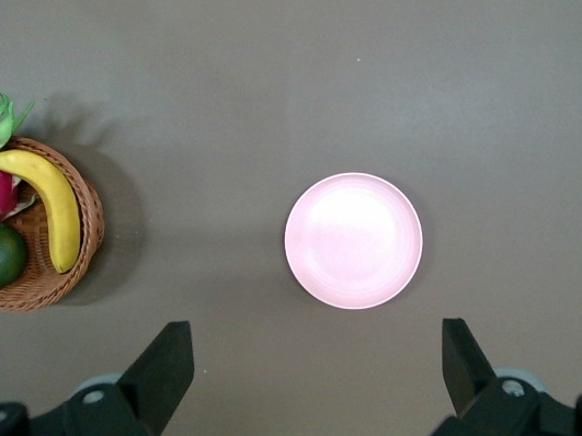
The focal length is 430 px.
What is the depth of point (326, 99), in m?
0.626
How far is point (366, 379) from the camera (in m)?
0.638
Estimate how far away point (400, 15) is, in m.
0.616
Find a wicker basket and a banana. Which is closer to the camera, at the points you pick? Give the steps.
Wicker basket: pixel (40, 287), depth: about 62.3 cm
Banana: pixel (20, 162), depth: about 56.1 cm
Comparison: 56.1 < 62.3
Closer: banana
